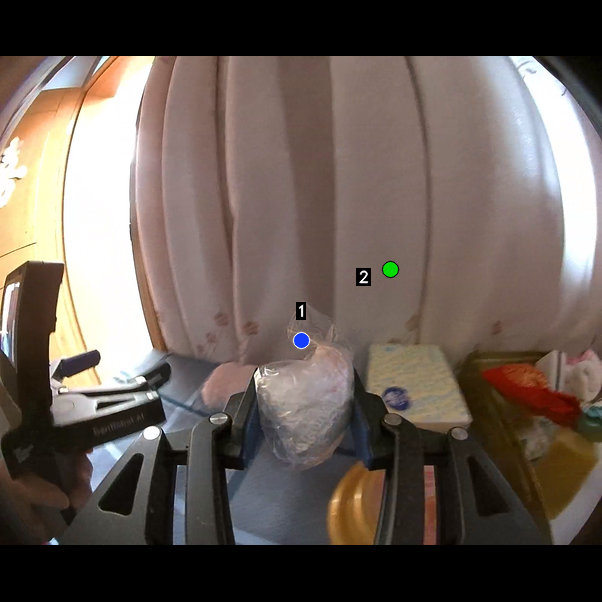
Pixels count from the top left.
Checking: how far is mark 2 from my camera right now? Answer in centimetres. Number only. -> 21.9
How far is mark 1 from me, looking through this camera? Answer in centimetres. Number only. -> 12.3
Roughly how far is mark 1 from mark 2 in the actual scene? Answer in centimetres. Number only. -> 14.3
